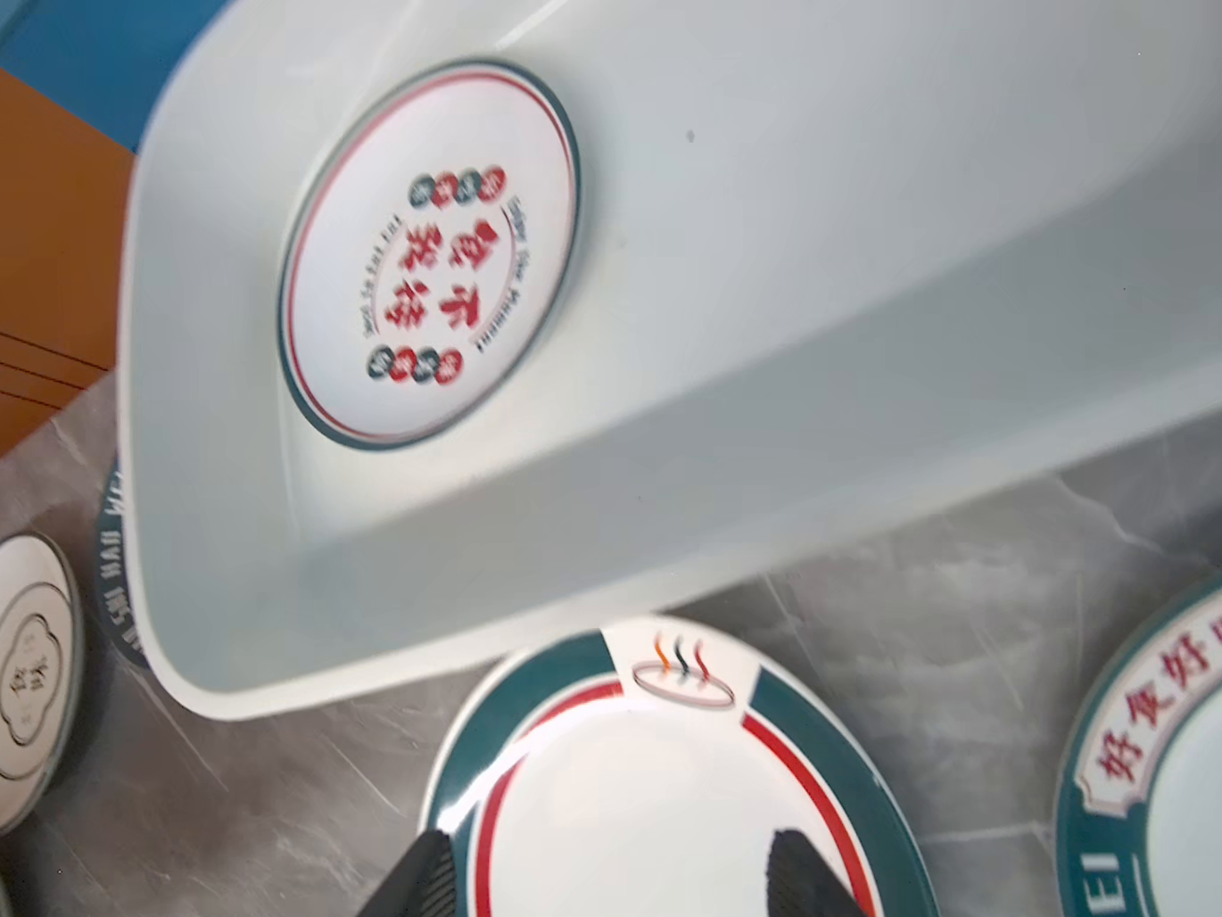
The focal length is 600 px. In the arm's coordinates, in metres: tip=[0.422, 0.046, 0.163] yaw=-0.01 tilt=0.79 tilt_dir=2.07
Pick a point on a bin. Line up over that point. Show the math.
Bin: at (839, 408)
Going straight down, the gripper lands at: (769, 740)
Error right in the picture ~ 0.032 m
Error up in the picture ~ 0.114 m
Picture right, in the arm's axes = (cos(yaw), sin(yaw)) = (cos(-0.01), sin(-0.01)) = (1.000, -0.010)
Picture up, in the arm's axes = (-sin(yaw), cos(yaw)) = (0.010, 1.000)
Move = error right * picture right + error up * picture up = 0.032 * (1.000, -0.010) + 0.114 * (0.010, 1.000) = (0.033, 0.114) m
Target = tip + move = (0.422, 0.046) + (0.033, 0.114) = (0.455, 0.160) m
Distance to move = sqrt(0.033**2 + 0.114**2) = 0.119 m
Already lined up (within 0.02 m)? 0.119 >= 0.02, so no
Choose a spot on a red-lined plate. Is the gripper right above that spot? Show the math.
Red-lined plate: at (634, 769)
Going straight down, the gripper lands at: (769, 740)
Error right in the picture ~ -0.056 m
Error up in the picture ~ -0.014 m
Picture right, in the arm's axes = (cos(yaw), sin(yaw)) = (cos(-0.01), sin(-0.01)) = (1.000, -0.010)
Picture up, in the arm's axes = (-sin(yaw), cos(yaw)) = (0.010, 1.000)
Move = error right * picture right + error up * picture up = -0.056 * (1.000, -0.010) + (-0.014) * (0.010, 1.000) = (-0.056, -0.013) m
Target = tip + move = (0.422, 0.046) + (-0.056, -0.013) = (0.366, 0.033) m
Distance to move = sqrt((-0.056)**2 + (-0.013)**2) = 0.057 m
Lined up (within 0.02 m)? 0.057 >= 0.02, so no
